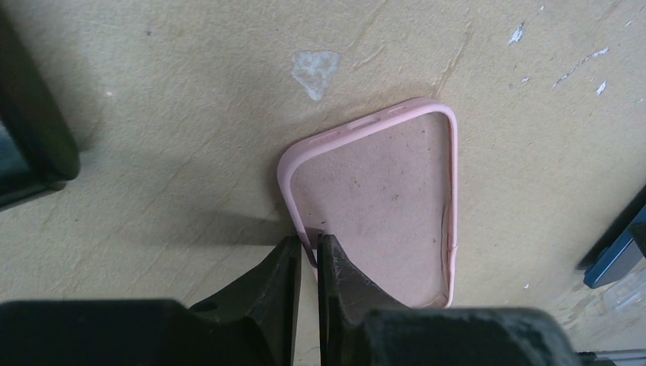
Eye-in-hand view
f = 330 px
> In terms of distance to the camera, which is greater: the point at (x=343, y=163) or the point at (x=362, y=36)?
The point at (x=343, y=163) is further away.
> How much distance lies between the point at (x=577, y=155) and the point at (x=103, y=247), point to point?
Roughly 242 millimeters in a straight line.
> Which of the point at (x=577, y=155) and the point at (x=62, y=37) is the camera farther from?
The point at (x=577, y=155) is farther.
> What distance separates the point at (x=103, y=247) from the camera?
Approximately 123 millimeters.
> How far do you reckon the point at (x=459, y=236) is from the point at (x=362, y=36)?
I'd say 132 millimeters.
